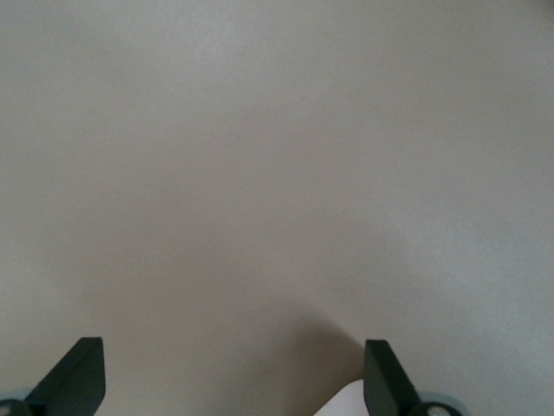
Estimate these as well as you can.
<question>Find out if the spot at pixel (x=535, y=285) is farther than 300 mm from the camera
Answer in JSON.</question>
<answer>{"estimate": true}</answer>
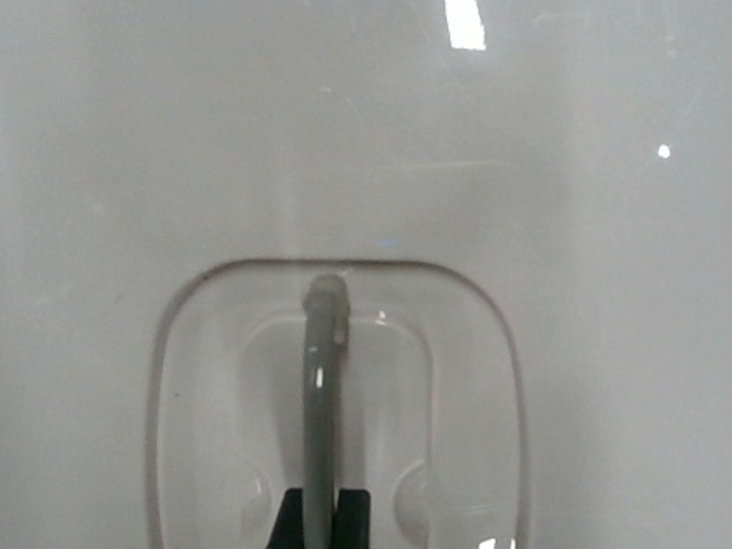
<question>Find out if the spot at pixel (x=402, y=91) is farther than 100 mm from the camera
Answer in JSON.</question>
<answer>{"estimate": true}</answer>
